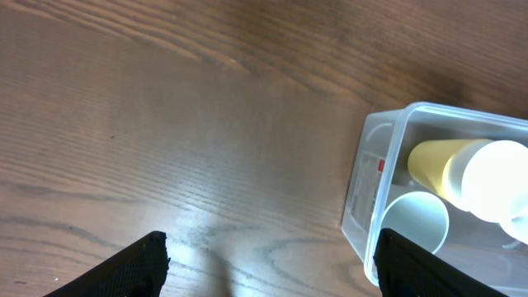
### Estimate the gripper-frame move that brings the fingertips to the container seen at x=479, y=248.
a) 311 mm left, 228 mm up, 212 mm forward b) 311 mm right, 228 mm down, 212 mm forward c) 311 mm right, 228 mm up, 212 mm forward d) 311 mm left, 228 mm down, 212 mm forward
b

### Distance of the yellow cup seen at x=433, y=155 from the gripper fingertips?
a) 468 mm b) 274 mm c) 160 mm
b

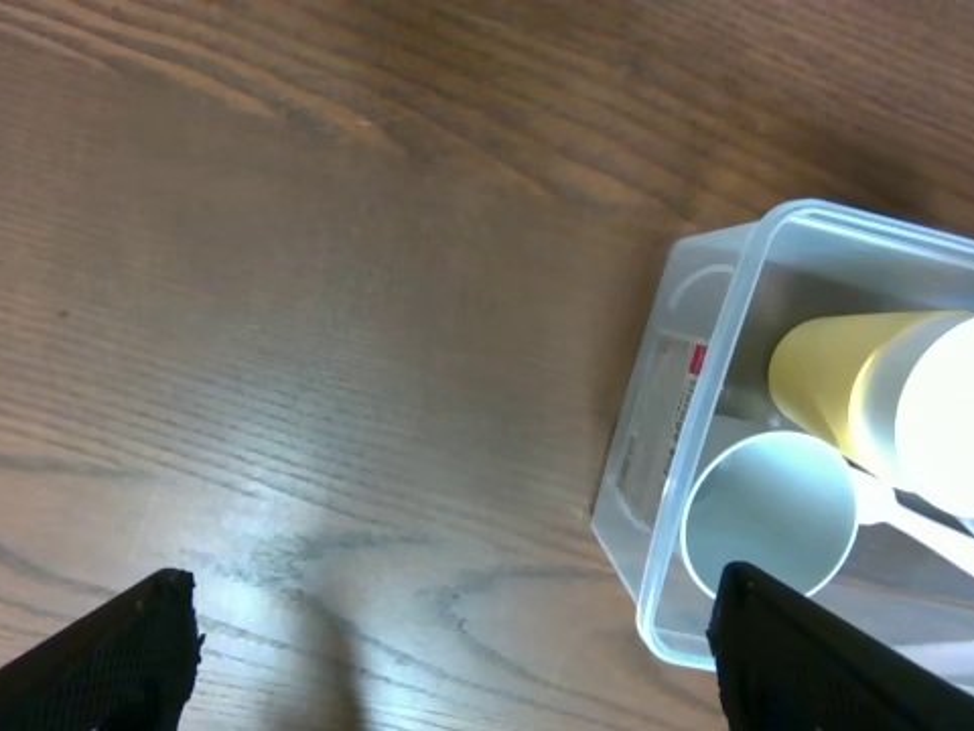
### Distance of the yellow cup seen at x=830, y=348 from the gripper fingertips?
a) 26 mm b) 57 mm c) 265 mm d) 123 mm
c

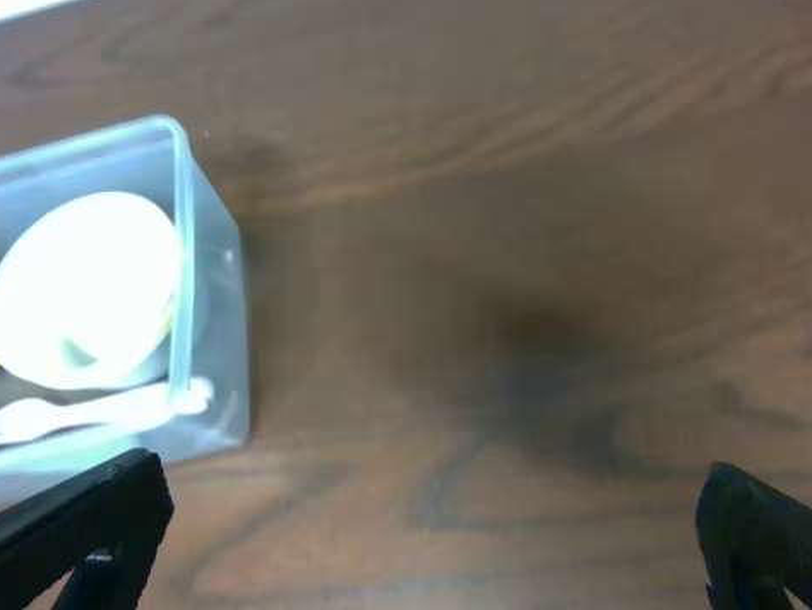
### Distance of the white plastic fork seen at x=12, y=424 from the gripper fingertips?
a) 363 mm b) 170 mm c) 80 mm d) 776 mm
a

